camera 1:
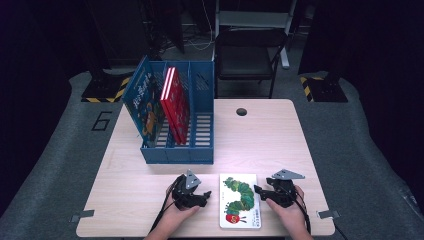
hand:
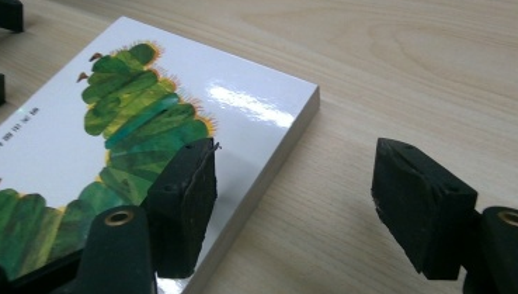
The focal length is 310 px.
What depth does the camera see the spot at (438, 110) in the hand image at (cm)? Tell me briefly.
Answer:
That's 12.8 cm.
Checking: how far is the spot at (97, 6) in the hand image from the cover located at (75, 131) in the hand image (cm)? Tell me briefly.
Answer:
Straight line: 12.6 cm.
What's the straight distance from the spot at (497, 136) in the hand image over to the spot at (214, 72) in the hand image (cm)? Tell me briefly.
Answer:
Roughly 12.2 cm.
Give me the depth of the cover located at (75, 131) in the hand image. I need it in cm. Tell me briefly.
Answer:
The depth is 13.9 cm.
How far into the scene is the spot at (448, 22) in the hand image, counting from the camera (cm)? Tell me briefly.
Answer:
15.2 cm, roughly.
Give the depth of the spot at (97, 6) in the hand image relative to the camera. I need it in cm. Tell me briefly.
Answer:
Close to 21.7 cm.
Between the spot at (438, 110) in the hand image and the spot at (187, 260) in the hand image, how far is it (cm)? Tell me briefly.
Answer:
It comes to 11.8 cm.
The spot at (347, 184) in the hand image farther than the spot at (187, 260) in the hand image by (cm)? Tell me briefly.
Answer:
by 5.2 cm
